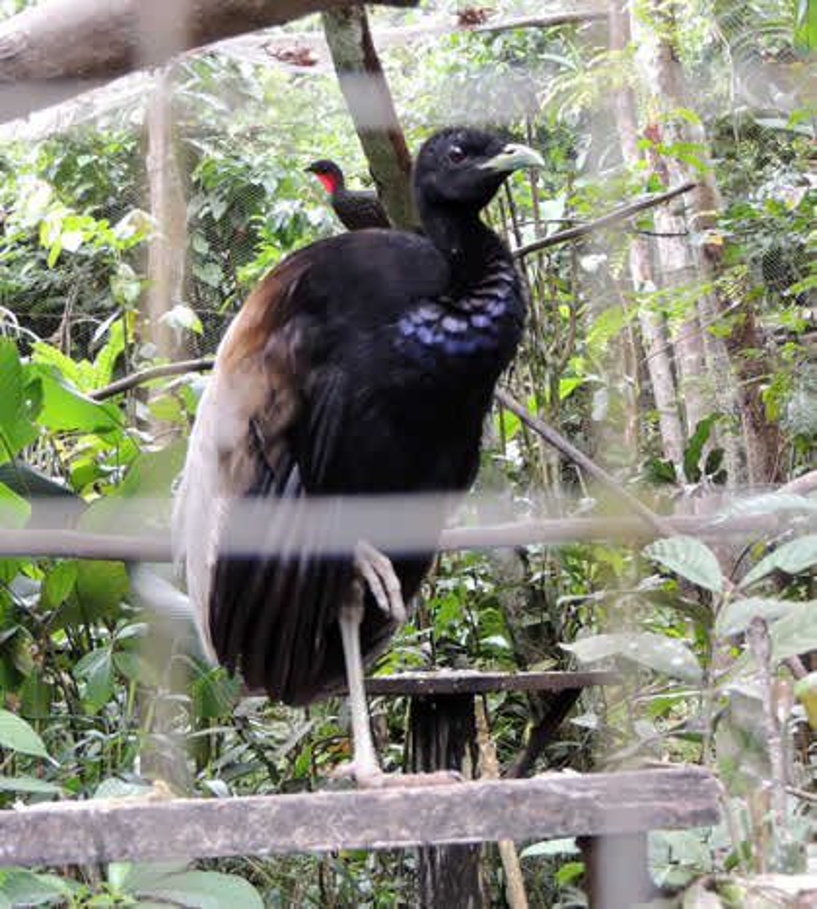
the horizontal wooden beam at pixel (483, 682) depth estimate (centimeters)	150.6
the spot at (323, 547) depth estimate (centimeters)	127.6
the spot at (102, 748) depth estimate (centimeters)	168.2
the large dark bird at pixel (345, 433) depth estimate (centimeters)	129.0
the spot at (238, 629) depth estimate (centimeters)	131.9
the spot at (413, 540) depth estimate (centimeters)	135.5
